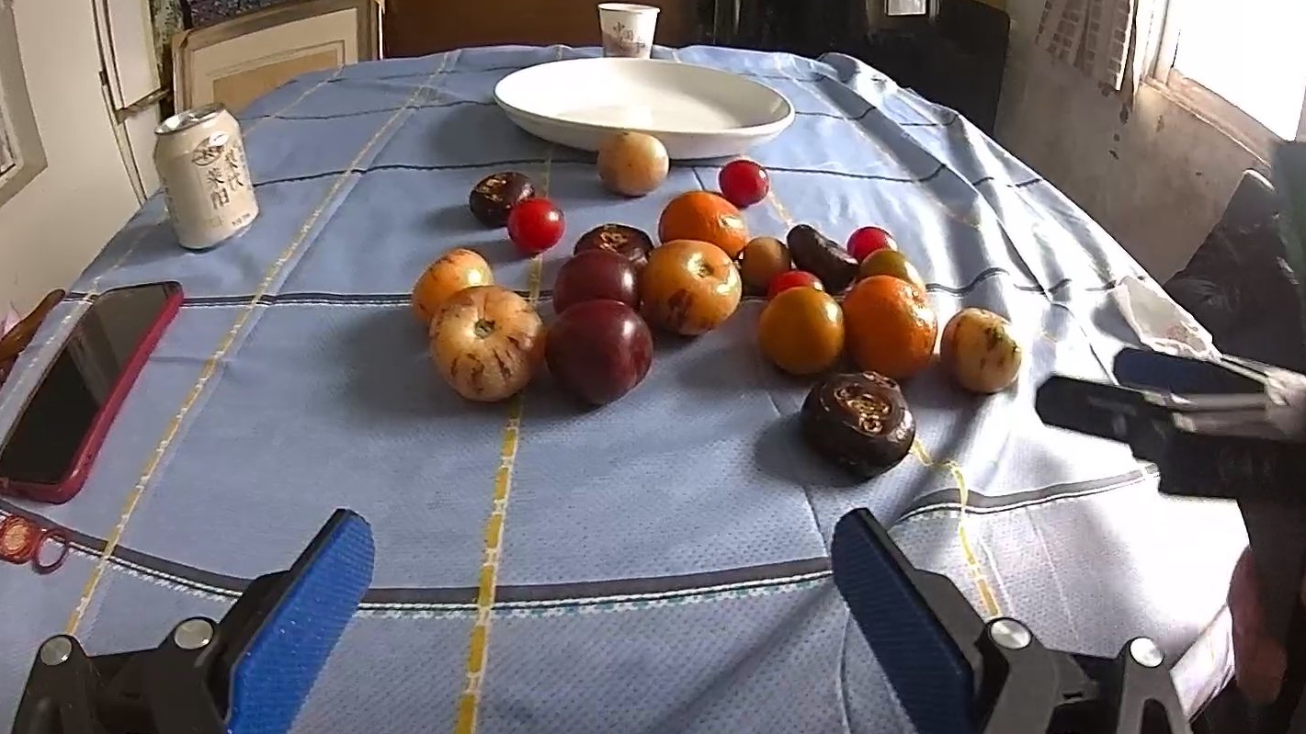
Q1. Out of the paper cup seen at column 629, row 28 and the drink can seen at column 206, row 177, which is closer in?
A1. drink can

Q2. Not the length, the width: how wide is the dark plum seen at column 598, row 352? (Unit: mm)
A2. 39

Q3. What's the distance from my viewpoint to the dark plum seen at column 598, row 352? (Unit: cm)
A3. 20.4

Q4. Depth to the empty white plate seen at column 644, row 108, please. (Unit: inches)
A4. 19.8

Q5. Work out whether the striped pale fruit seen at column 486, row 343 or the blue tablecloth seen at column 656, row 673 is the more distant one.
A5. striped pale fruit

